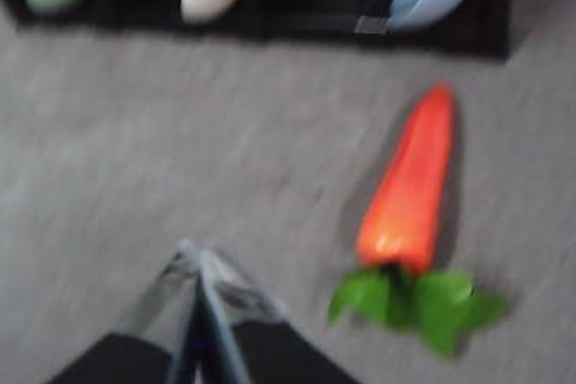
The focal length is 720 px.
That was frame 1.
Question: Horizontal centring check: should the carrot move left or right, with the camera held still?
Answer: left

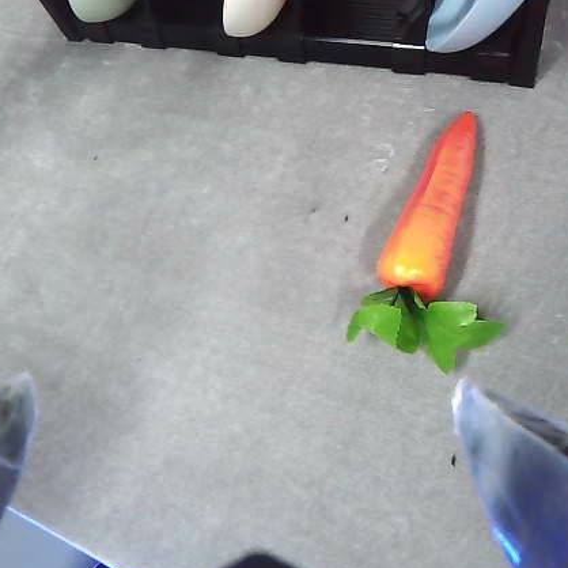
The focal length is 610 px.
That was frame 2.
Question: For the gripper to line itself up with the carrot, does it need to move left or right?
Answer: right

